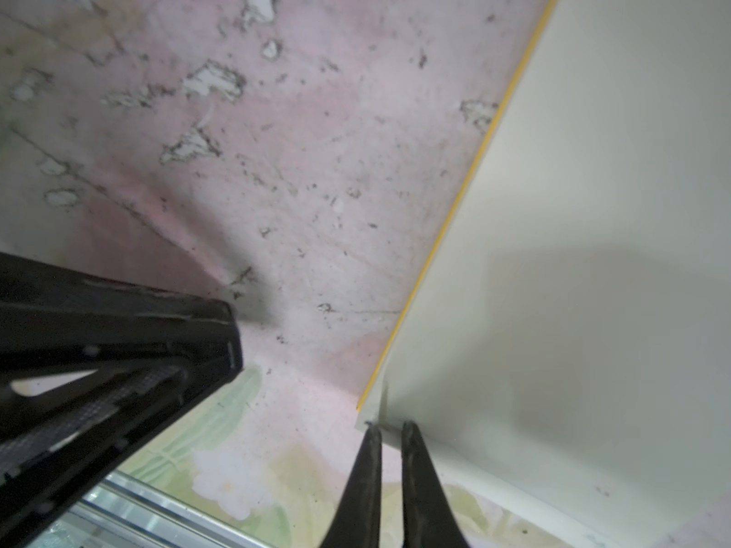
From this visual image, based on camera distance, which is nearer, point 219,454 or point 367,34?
point 367,34

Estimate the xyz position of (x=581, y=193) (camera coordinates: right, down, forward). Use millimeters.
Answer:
(49, -17, 66)

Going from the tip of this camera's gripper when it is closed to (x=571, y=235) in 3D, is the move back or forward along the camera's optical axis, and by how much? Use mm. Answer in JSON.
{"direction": "back", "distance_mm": 26}

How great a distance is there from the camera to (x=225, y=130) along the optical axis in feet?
0.283

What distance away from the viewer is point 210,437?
142 mm

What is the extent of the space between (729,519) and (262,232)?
0.165 m

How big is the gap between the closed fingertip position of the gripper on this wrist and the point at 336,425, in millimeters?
29

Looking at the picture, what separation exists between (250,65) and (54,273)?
0.074 m

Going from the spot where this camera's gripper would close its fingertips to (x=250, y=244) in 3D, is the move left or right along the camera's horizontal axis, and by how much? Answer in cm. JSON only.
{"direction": "left", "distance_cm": 4.3}

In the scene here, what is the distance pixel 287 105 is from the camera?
7.9 centimetres

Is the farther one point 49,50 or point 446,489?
point 446,489

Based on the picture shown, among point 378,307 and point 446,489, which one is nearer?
point 378,307

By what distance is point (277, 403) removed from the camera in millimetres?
122

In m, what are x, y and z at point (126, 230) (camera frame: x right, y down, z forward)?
(-0.080, -0.014, 0.110)

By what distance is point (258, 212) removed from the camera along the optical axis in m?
0.093

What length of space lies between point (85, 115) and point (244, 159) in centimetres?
5.3

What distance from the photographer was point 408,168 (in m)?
0.076

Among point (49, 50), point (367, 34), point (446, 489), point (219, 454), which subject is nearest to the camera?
point (367, 34)

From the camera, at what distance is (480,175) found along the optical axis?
7.0cm

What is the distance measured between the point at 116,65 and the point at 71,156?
35 millimetres

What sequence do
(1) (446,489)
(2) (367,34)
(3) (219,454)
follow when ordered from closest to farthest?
(2) (367,34), (1) (446,489), (3) (219,454)

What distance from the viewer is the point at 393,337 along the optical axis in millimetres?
95

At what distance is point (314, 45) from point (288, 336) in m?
0.080

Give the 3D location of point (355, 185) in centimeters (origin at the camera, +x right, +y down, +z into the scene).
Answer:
(-0.2, -2.2, 8.2)

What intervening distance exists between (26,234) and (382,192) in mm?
137

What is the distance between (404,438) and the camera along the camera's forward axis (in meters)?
0.087

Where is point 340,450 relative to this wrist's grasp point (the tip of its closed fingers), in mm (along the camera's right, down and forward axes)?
(-18, 15, 27)
